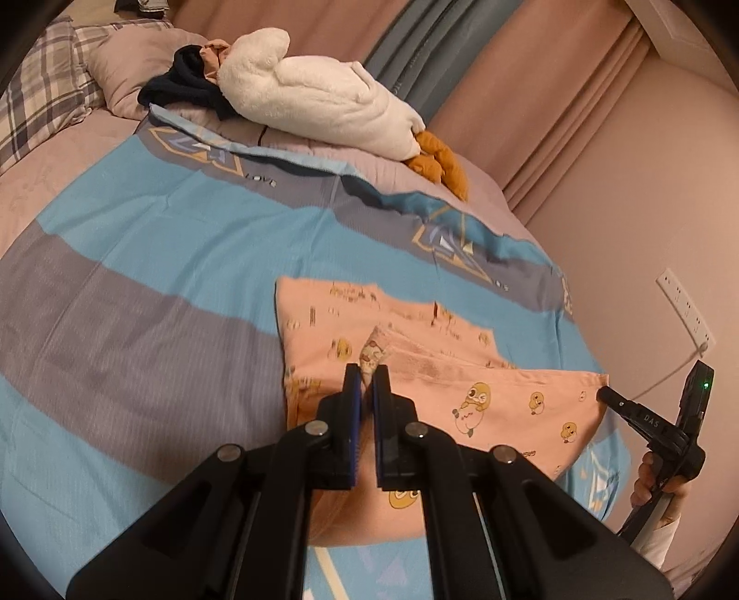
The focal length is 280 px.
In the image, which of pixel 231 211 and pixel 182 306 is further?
pixel 231 211

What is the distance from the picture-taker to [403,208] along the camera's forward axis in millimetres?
604

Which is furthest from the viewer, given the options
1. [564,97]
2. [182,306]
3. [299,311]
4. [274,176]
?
[564,97]

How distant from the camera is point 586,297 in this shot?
113.6cm

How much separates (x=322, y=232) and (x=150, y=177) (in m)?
0.296

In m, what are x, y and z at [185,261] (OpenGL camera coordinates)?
(-0.203, 0.045, -0.262)

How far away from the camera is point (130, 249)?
0.225 metres

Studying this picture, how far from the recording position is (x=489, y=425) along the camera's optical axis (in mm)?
156

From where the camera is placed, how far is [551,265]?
77.3 centimetres

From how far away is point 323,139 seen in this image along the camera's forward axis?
1.708 feet

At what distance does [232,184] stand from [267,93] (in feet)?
0.653

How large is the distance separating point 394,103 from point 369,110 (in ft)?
0.403

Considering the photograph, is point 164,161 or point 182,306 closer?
point 182,306

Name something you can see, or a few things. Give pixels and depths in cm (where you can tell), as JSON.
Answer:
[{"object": "plaid pillow", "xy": [37, 102]}, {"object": "blue-and-grey striped bedspread", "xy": [139, 286], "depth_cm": 21.0}, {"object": "white fluffy plush toy", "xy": [324, 102], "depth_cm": 44.0}]

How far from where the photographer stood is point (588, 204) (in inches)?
46.61

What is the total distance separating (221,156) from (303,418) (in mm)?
493

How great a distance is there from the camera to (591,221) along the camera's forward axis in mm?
1162

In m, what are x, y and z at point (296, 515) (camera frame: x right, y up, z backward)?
(-0.015, -0.045, -0.045)
